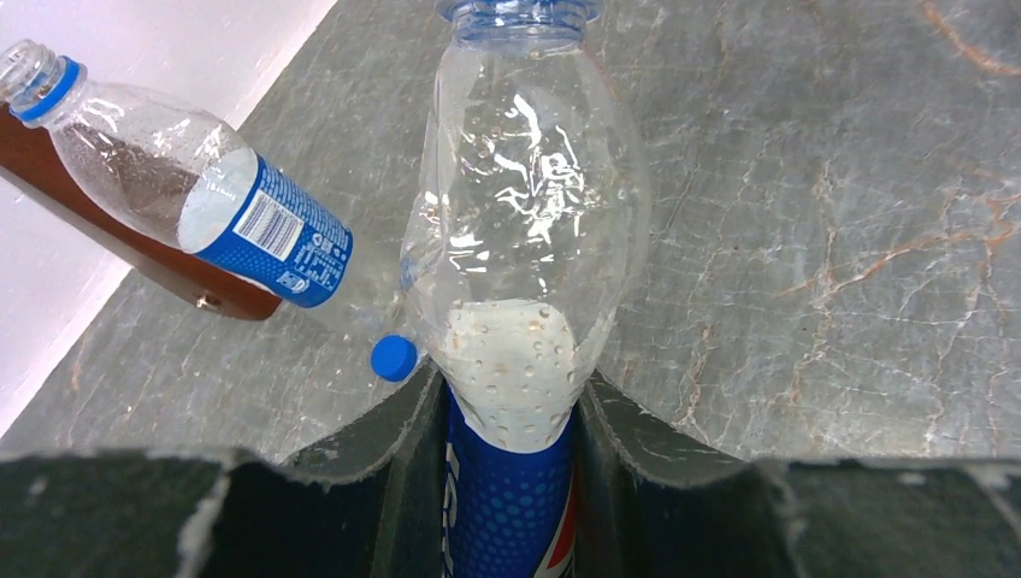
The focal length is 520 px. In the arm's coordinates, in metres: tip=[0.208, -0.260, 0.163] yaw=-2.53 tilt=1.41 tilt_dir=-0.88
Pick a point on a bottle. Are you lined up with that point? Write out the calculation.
Bottle: at (158, 159)
Going straight down, the gripper lands at: (635, 456)
Error right in the picture ≈ -0.153 m
Error up in the picture ≈ 0.104 m
Picture right, in the arm's axes = (cos(yaw), sin(yaw)) = (cos(-2.53), sin(-2.53)) = (-0.819, -0.574)
Picture up, in the arm's axes = (-sin(yaw), cos(yaw)) = (0.574, -0.819)
Move = error right * picture right + error up * picture up = -0.153 * (-0.819, -0.574) + 0.104 * (0.574, -0.819) = (0.185, 0.003) m
Goal = tip + move = (0.208, -0.260) + (0.185, 0.003) = (0.393, -0.257) m
Length of the move = sqrt(0.185^2 + 0.003^2) = 0.185 m
Lined up (within 0.02 m)? 0.185 >= 0.02, so no
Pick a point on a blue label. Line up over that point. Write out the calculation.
Blue label: at (285, 243)
Going straight down, the gripper lands at: (635, 456)
Error right in the picture ≈ -0.150 m
Error up in the picture ≈ 0.101 m
Picture right, in the arm's axes = (cos(yaw), sin(yaw)) = (cos(-2.53), sin(-2.53)) = (-0.819, -0.574)
Picture up, in the arm's axes = (-sin(yaw), cos(yaw)) = (0.574, -0.819)
Move = error right * picture right + error up * picture up = -0.150 * (-0.819, -0.574) + 0.101 * (0.574, -0.819) = (0.181, 0.003) m
Goal = tip + move = (0.208, -0.260) + (0.181, 0.003) = (0.389, -0.257) m
Length of the move = sqrt(0.181^2 + 0.003^2) = 0.181 m
Lined up before the move (within 0.02 m)? 0.181 >= 0.02, so no
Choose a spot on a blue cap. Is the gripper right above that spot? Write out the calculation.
Blue cap: at (395, 352)
Going straight down, the gripper lands at: (635, 456)
Error right in the picture ≈ -0.148 m
Error up in the picture ≈ 0.077 m
Picture right, in the arm's axes = (cos(yaw), sin(yaw)) = (cos(-2.53), sin(-2.53)) = (-0.819, -0.574)
Picture up, in the arm's axes = (-sin(yaw), cos(yaw)) = (0.574, -0.819)
Move = error right * picture right + error up * picture up = -0.148 * (-0.819, -0.574) + 0.077 * (0.574, -0.819) = (0.165, 0.022) m
Goal = tip + move = (0.208, -0.260) + (0.165, 0.022) = (0.373, -0.238) m
Length of the move = sqrt(0.165^2 + 0.022^2) = 0.166 m
Lined up (within 0.02 m)? 0.166 >= 0.02, so no
